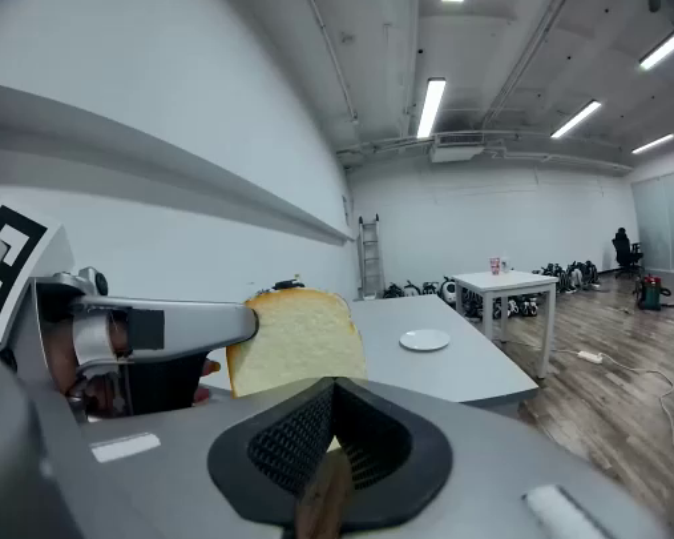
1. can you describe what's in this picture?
a gripper is holding a slice of bread over a white table with a plate on it, in a large room with white walls and a wood-look floor.
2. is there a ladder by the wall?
yes, there's a ladder standing near the back wall.
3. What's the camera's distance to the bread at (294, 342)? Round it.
It's 11 centimeters away.
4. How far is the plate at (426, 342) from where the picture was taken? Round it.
Close to 55 centimeters.
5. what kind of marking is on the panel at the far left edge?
a black and white blocky marker pattern
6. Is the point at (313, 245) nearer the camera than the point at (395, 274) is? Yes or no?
Yes
